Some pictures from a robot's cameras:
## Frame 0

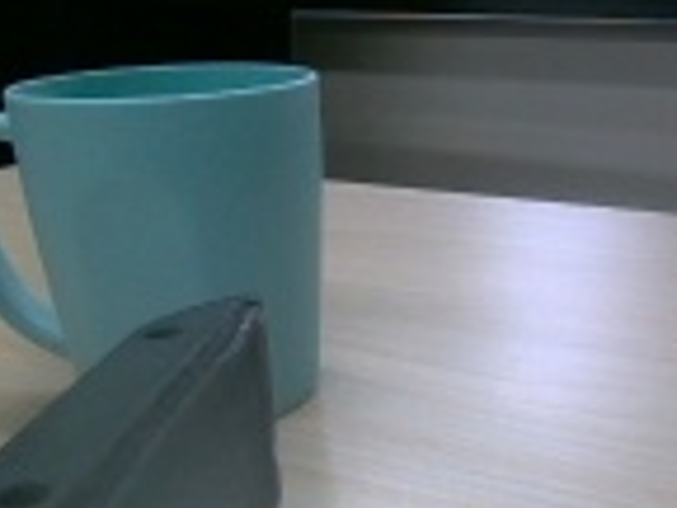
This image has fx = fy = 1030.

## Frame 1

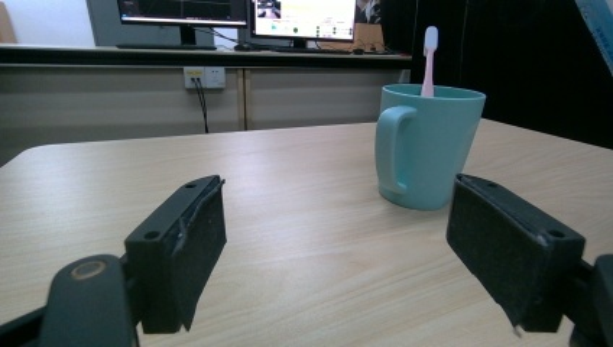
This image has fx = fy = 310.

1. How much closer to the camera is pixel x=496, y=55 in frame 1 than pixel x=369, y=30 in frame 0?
54.3 cm
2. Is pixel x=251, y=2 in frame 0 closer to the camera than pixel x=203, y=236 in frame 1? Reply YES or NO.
NO
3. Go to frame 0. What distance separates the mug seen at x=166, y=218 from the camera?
29.1 cm
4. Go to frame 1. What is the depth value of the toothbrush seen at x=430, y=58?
31.3 cm
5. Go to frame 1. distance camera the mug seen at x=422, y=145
25.5 cm
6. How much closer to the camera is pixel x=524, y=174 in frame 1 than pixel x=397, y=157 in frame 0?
140.9 cm
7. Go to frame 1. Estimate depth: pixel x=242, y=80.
142.7 cm
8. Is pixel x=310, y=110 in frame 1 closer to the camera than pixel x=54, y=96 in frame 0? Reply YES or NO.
NO
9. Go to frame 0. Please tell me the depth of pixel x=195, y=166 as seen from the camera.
28.6 cm
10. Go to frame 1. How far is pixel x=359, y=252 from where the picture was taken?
22.3 cm
